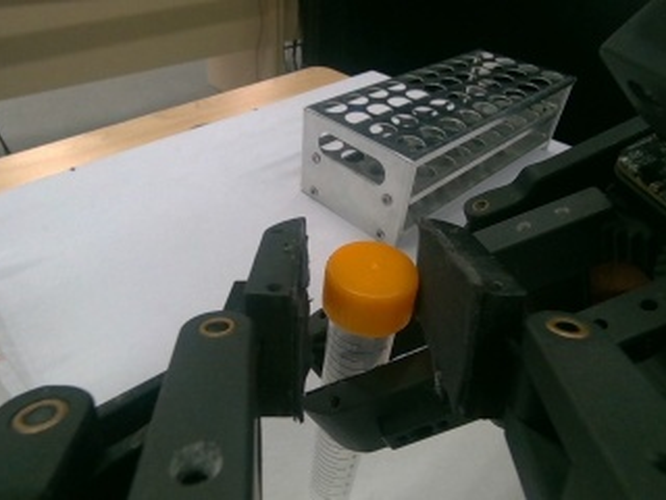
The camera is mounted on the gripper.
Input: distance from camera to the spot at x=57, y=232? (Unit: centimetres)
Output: The camera is 32.0 centimetres from the spot at x=57, y=232.
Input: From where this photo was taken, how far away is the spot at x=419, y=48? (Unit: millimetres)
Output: The spot at x=419, y=48 sits about 1213 millimetres away.
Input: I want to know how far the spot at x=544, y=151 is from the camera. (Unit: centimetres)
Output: I'd say 45.2 centimetres.
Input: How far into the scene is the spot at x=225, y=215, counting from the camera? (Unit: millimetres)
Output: Estimated at 348 millimetres.
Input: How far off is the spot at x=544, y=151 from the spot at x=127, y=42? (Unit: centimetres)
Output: My estimate is 140.5 centimetres.
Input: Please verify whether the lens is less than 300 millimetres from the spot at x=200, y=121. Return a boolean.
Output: false
